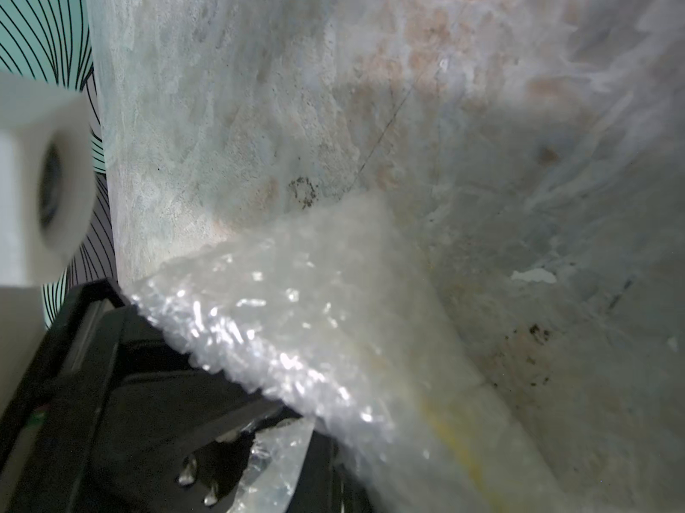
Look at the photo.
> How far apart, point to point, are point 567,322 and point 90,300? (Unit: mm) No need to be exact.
About 158 mm
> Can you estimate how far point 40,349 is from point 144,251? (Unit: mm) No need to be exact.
About 327 mm
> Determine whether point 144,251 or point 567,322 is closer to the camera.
Point 567,322
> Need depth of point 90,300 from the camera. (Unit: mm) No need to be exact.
About 103 mm
